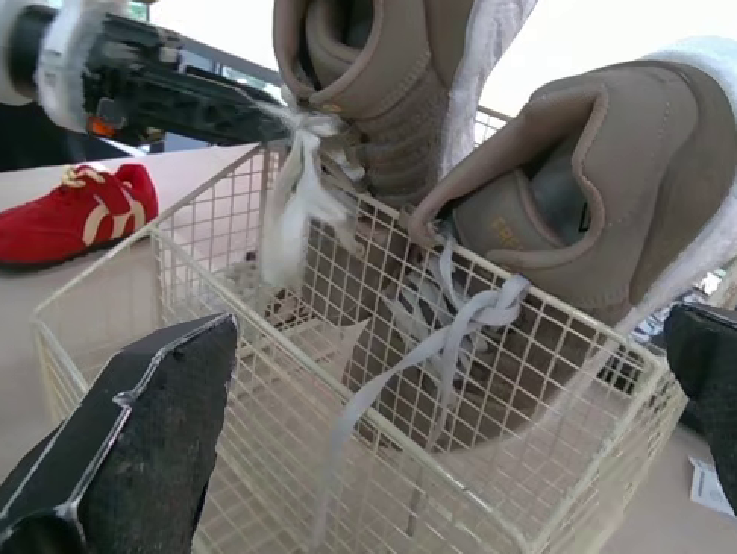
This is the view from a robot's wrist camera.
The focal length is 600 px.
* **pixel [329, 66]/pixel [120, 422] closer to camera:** Pixel [120, 422]
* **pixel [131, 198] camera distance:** 564 millimeters
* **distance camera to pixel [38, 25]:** 295 millimeters
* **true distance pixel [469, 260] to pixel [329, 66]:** 97 millimeters
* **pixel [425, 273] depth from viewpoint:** 259 millimeters
